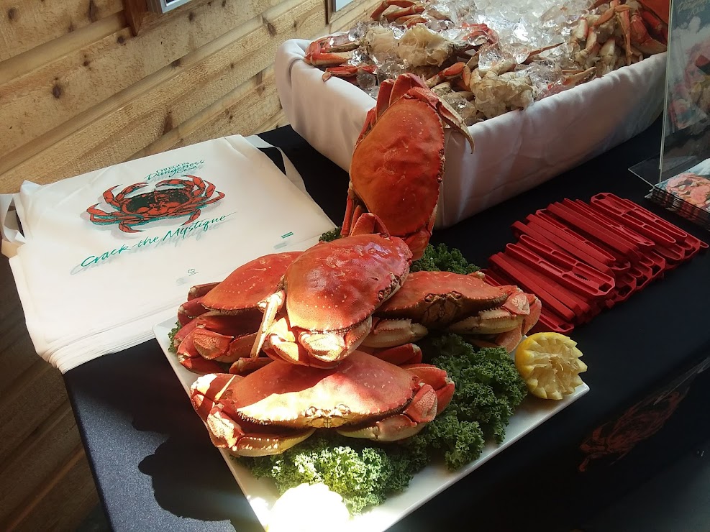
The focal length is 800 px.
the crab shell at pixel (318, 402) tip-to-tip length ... 218 mm.
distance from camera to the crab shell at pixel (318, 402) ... 670 mm.
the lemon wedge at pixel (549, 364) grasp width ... 66 mm.
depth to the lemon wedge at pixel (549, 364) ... 746 mm.
